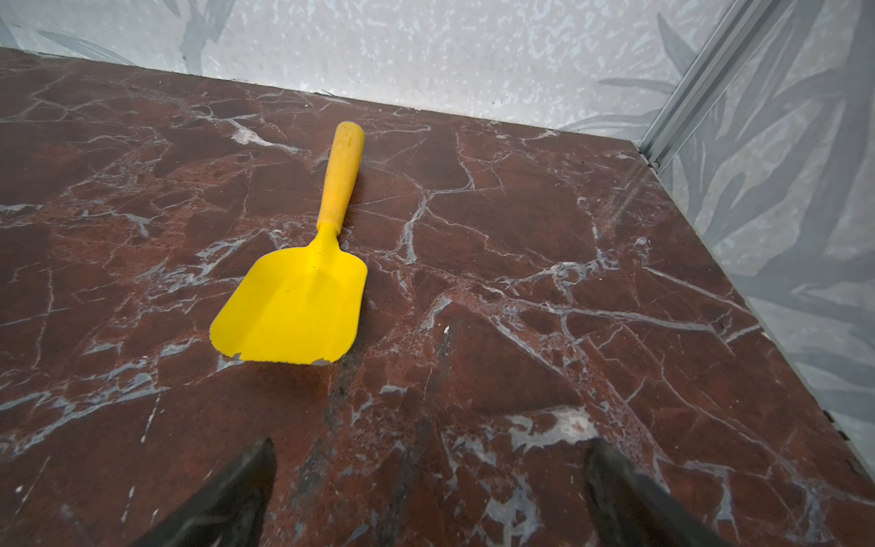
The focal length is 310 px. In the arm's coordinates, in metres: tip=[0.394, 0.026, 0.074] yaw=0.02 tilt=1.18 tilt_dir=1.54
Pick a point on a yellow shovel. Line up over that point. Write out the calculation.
Yellow shovel: at (303, 294)
Spot straight below the gripper: (406, 489)
Offset right in the image ≈ -0.065 m
Offset up in the image ≈ 0.090 m
Image right, in the arm's axes = (cos(yaw), sin(yaw)) = (cos(0.02), sin(0.02)) = (1.000, 0.020)
Image up, in the arm's axes = (-sin(yaw), cos(yaw)) = (-0.020, 1.000)
Move = offset right × image right + offset up × image up = -0.065 × (1.000, 0.020) + 0.090 × (-0.020, 1.000) = (-0.067, 0.089) m
Target = tip + move = (0.394, 0.026) + (-0.067, 0.089) = (0.327, 0.115) m
Distance to move = √((-0.067)² + 0.089²) = 0.111 m
Lined up before the move (within 0.02 m)? 0.111 ≥ 0.02, so no
